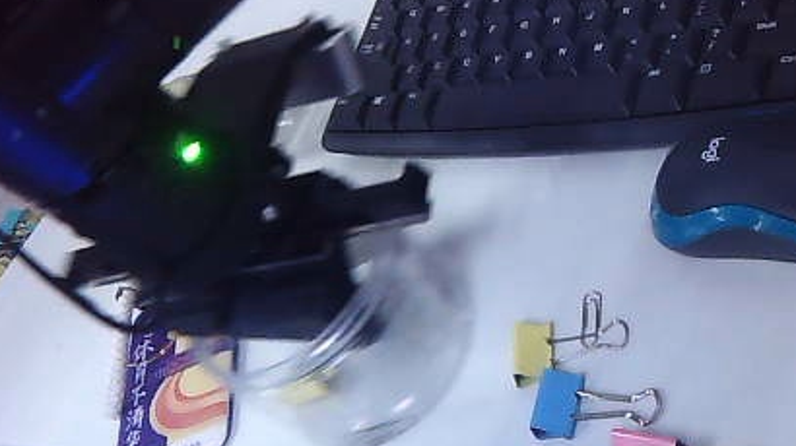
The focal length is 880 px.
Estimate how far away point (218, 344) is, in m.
0.37
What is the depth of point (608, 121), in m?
0.39
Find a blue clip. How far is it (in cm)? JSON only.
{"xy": [556, 414], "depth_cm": 33.3}
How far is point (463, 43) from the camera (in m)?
0.46
